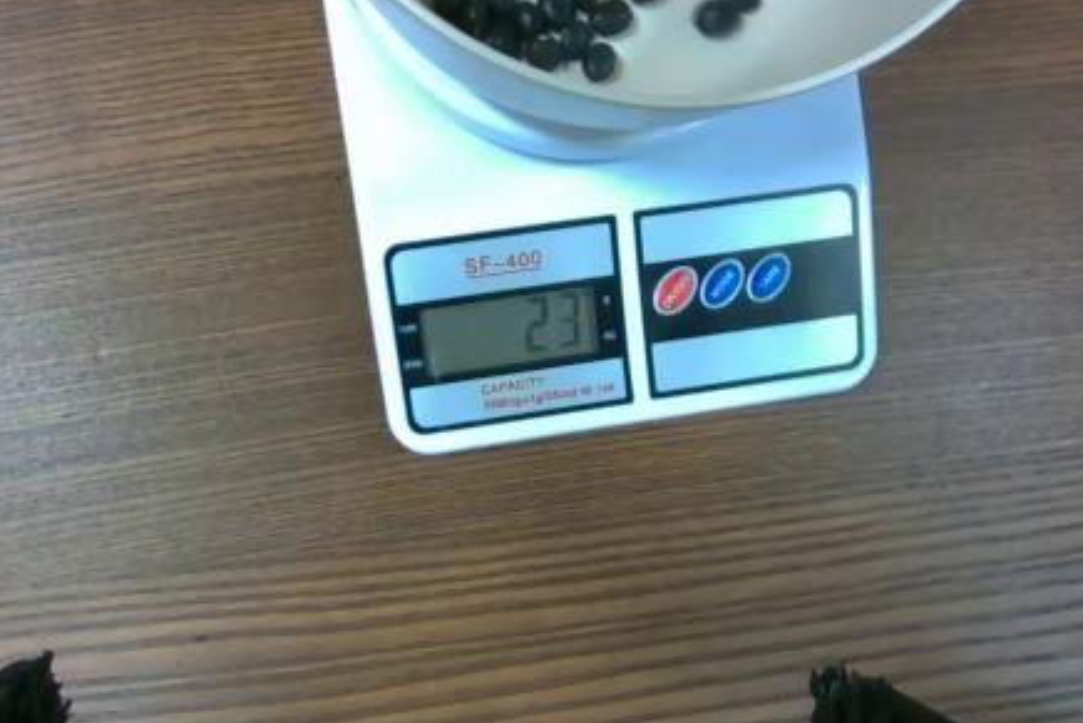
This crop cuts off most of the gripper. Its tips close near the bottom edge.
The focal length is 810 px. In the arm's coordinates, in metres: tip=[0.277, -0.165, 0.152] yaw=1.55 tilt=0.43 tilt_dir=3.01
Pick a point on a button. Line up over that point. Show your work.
Button: pixel (771, 272)
Going straight down, the gripper lands at: (426, 516)
Error right in the picture ≈ 0.101 m
Error up in the picture ≈ 0.076 m
Picture right, in the arm's axes = (cos(yaw), sin(yaw)) = (cos(1.55), sin(1.55)) = (0.021, 1.000)
Picture up, in the arm's axes = (-sin(yaw), cos(yaw)) = (-1.000, 0.021)
Move = error right * picture right + error up * picture up = 0.101 * (0.021, 1.000) + 0.076 * (-1.000, 0.021) = (-0.074, 0.103) m
Goal = tip + move = (0.277, -0.165) + (-0.074, 0.103) = (0.203, -0.062) m
Length of the move = sqrt((-0.074)^2 + 0.103^2) = 0.127 m
Lined up to begin with (within 0.02 m)? 0.127 >= 0.02, so no
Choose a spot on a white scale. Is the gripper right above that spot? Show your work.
White scale: pixel (622, 286)
Going straight down, the gripper lands at: (426, 516)
Error right in the picture ≈ 0.057 m
Error up in the picture ≈ 0.070 m
Picture right, in the arm's axes = (cos(yaw), sin(yaw)) = (cos(1.55), sin(1.55)) = (0.021, 1.000)
Picture up, in the arm's axes = (-sin(yaw), cos(yaw)) = (-1.000, 0.021)
Move = error right * picture right + error up * picture up = 0.057 * (0.021, 1.000) + 0.070 * (-1.000, 0.021) = (-0.069, 0.058) m
Goal = tip + move = (0.277, -0.165) + (-0.069, 0.058) = (0.208, -0.107) m
Length of the move = sqrt((-0.069)^2 + 0.058^2) = 0.090 m
Lined up (within 0.02 m)? 0.090 >= 0.02, so no
